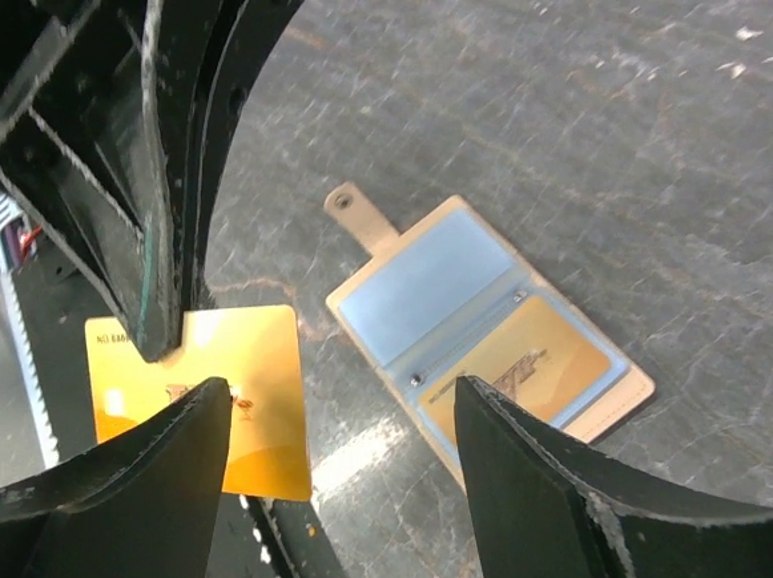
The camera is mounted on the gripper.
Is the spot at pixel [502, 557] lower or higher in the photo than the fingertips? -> Lower.
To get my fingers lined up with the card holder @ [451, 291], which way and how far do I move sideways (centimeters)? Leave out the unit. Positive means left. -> -6.0
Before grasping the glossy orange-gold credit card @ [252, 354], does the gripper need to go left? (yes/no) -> Yes.
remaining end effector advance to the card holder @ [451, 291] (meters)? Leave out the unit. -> 0.136
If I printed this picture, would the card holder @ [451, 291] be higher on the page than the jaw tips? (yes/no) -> Yes.
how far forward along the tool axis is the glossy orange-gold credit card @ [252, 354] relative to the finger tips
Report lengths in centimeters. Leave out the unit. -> 1.4
